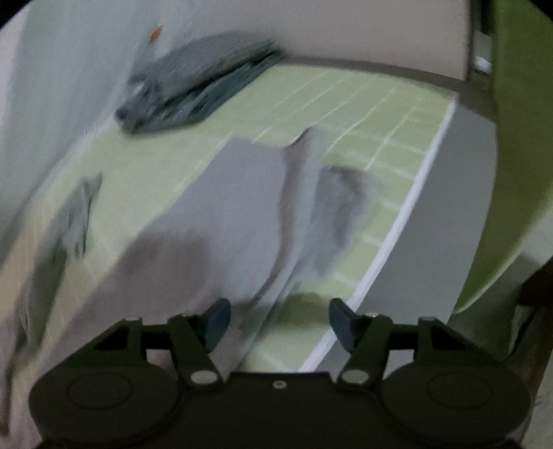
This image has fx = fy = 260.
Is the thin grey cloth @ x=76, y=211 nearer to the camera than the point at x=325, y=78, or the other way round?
The thin grey cloth @ x=76, y=211.
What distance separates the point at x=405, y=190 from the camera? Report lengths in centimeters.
Around 20.7 cm.
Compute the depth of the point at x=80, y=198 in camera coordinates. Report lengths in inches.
Around 12.3 in.
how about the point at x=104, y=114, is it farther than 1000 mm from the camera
No.
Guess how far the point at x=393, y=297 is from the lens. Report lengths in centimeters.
Around 16.6 cm.
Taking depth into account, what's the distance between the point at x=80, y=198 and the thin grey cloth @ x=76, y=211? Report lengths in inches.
Around 1.0 in.
